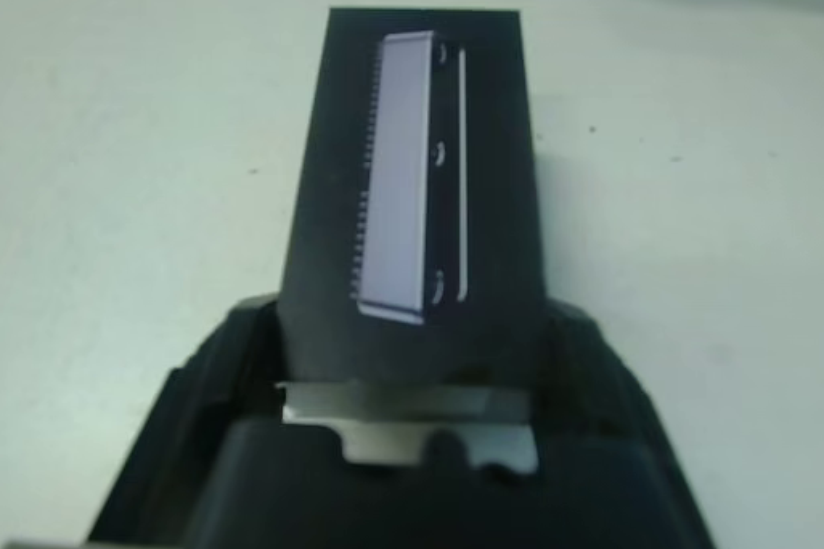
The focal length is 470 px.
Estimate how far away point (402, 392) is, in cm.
9.5
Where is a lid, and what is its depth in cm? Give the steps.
Position in the image: (410, 196)
Endpoints: (299, 196), (535, 200)
Size in pixels = √((535 - 299)² + (200 - 196)²) = 236 px
Real size ≈ 5.4 cm
Depth = focal length × real size / size in pixels = 470 × 5.4 / 236 = 10.8 cm
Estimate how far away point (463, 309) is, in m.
0.098
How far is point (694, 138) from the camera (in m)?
0.172
